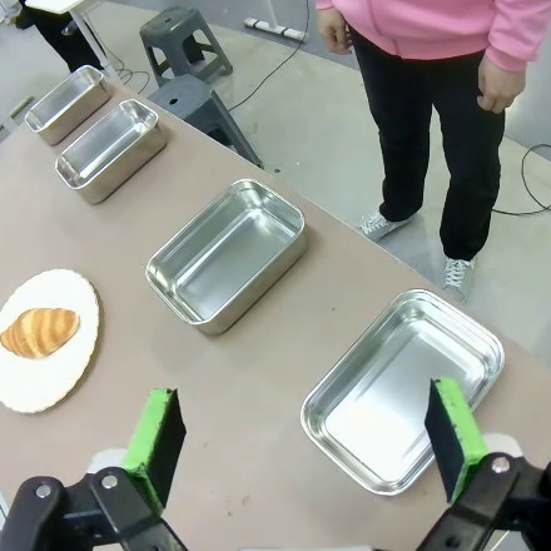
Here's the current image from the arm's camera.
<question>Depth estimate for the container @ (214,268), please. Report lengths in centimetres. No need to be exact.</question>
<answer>58 cm</answer>
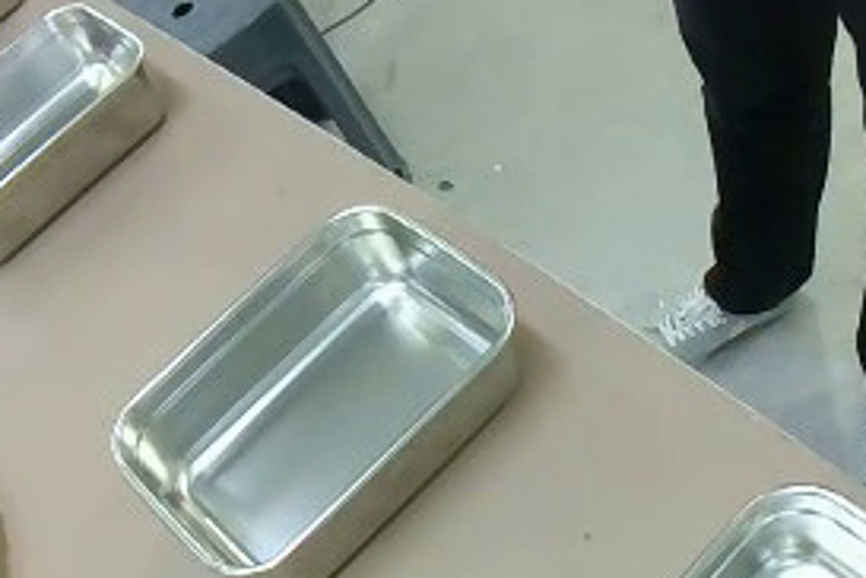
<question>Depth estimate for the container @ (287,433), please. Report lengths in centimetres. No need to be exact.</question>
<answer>58 cm</answer>
